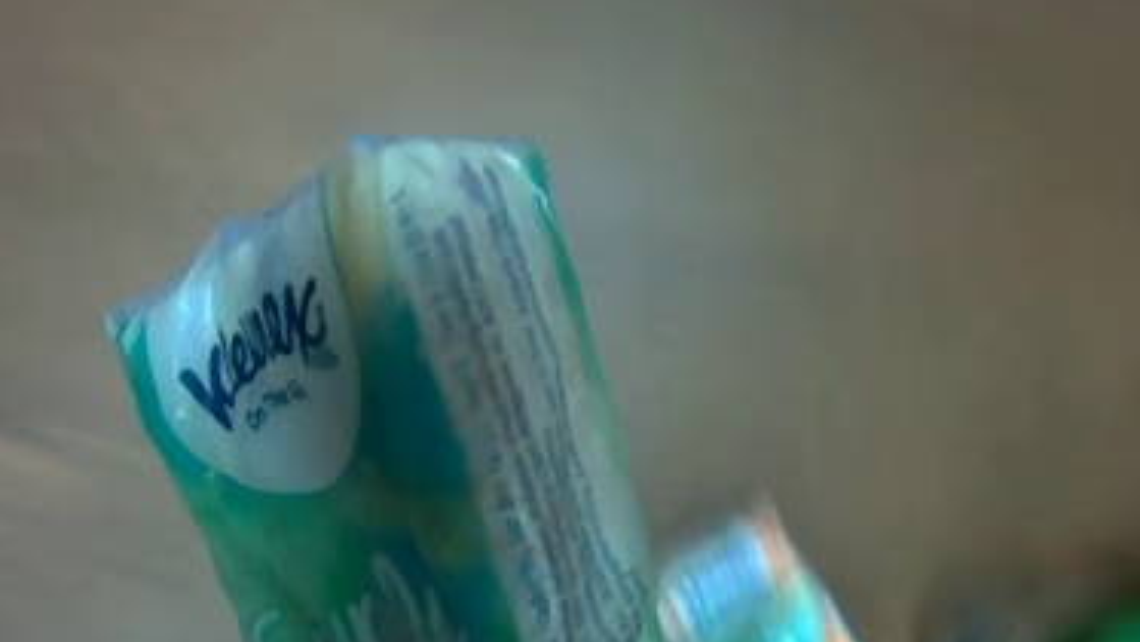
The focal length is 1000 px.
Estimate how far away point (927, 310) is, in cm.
35.5
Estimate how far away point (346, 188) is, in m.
0.079
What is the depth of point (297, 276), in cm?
8.3
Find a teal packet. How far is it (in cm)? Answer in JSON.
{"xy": [359, 356], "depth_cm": 8.1}
